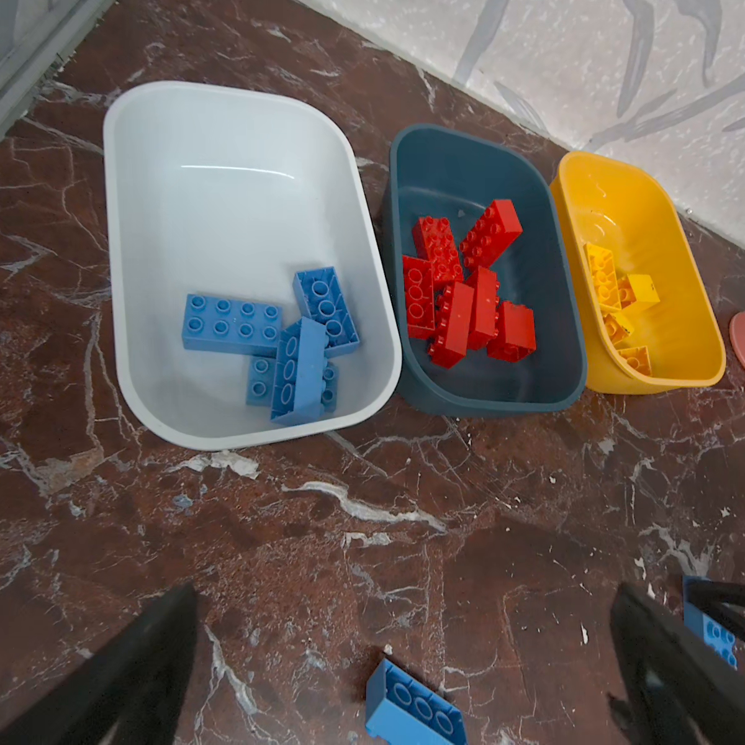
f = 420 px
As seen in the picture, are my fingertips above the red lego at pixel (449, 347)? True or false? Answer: False.
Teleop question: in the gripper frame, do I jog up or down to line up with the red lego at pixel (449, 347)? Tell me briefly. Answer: Move the gripper down.
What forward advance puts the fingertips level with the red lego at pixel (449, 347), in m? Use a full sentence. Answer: To be level with the red lego at pixel (449, 347), the gripper must still advance 0.249 meters.
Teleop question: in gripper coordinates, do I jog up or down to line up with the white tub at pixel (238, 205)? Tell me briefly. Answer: You'd move up.
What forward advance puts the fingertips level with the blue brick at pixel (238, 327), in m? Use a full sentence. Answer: To be level with the blue brick at pixel (238, 327), the gripper must still advance 0.211 meters.
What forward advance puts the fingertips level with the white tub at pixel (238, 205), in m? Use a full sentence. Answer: To be level with the white tub at pixel (238, 205), the gripper must still advance 0.306 meters.
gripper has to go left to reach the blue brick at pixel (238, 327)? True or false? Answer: true
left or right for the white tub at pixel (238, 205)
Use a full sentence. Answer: With the gripper as reference, the white tub at pixel (238, 205) sits to the left.
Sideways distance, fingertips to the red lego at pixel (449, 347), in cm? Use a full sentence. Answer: The left/right displacement of the red lego at pixel (449, 347) relative to the tool tip is 4.1 centimeters to the right.
